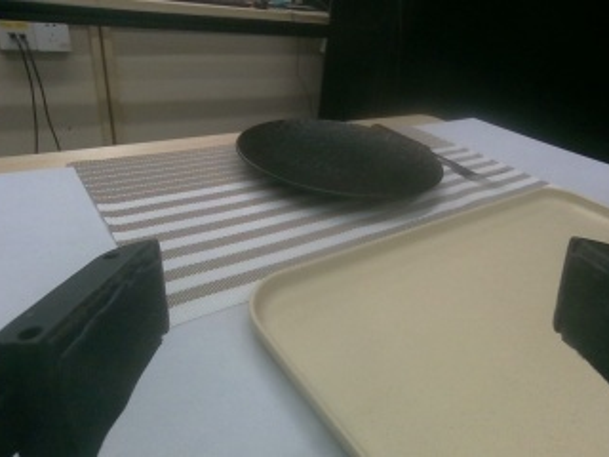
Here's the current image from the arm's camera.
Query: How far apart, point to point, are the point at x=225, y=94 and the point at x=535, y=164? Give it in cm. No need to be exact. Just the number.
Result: 129
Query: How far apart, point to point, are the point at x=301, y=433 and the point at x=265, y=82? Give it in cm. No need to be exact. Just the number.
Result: 163
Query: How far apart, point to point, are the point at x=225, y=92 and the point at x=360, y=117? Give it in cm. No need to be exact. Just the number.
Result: 53
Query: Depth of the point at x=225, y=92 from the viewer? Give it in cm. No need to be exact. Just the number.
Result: 158
